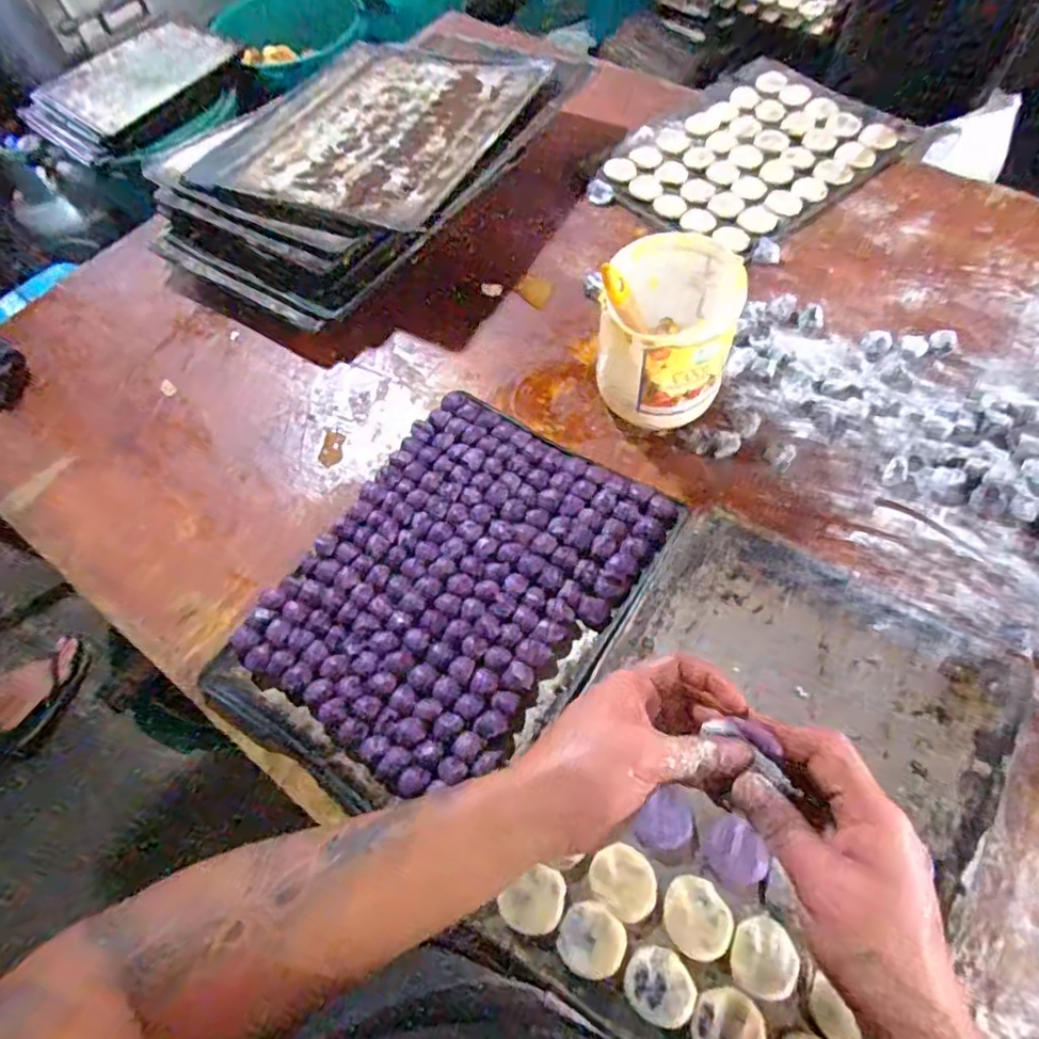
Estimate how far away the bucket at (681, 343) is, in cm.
72.2
